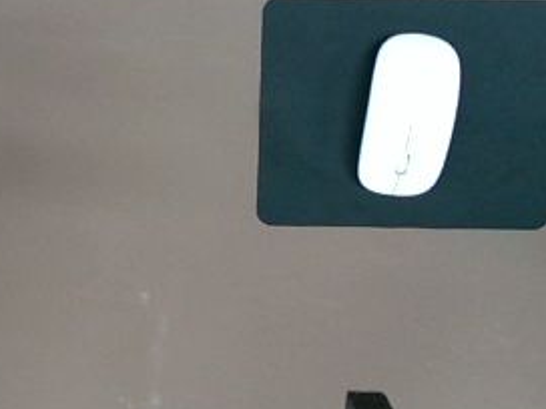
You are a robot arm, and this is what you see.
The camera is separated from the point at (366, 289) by 24 inches.
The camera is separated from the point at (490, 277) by 24 inches.
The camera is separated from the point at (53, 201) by 22 inches.
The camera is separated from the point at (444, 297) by 24 inches.
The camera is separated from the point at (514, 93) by 22 inches.
